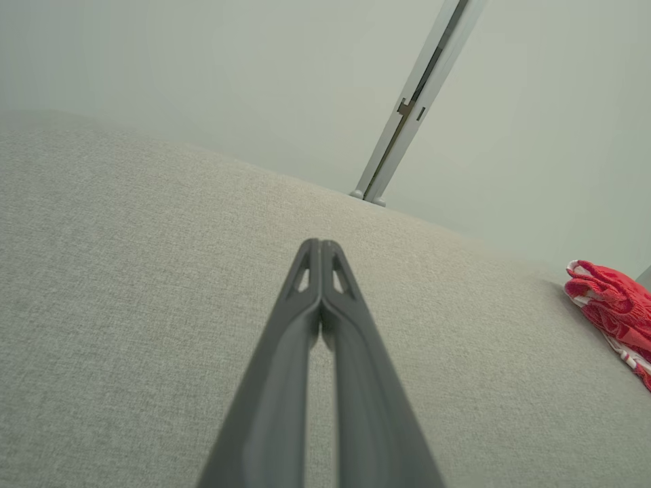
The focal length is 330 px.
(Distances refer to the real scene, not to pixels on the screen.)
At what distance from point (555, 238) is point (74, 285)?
4.053 feet

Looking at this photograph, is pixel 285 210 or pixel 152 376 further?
pixel 285 210

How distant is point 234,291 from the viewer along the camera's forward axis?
0.838 feet

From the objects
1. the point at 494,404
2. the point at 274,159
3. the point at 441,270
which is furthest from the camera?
the point at 274,159

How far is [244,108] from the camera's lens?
2.510ft

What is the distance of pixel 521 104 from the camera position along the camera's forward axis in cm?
81.6

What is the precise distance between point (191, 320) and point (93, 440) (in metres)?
0.084

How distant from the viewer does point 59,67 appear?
2.186 ft

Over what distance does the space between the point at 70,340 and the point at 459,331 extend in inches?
12.35

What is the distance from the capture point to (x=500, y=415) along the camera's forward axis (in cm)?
26.7

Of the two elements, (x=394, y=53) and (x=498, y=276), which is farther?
(x=394, y=53)

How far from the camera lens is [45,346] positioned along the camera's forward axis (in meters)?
0.175

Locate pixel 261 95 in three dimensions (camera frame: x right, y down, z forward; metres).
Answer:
(-0.149, -0.349, 0.752)

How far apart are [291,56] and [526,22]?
0.528 metres

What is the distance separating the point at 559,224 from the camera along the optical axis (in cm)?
103.3

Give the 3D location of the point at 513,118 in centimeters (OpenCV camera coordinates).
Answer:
(47.3, -31.8, 83.5)

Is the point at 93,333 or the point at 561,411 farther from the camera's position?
the point at 561,411

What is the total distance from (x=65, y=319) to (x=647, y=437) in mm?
510

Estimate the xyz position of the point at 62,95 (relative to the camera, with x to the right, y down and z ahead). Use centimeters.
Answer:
(-60.2, -34.1, 69.8)

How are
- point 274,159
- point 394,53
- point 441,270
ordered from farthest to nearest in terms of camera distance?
point 274,159
point 394,53
point 441,270

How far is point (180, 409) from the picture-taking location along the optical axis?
0.182 meters

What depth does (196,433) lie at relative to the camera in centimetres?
17.7

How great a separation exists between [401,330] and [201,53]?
0.716m
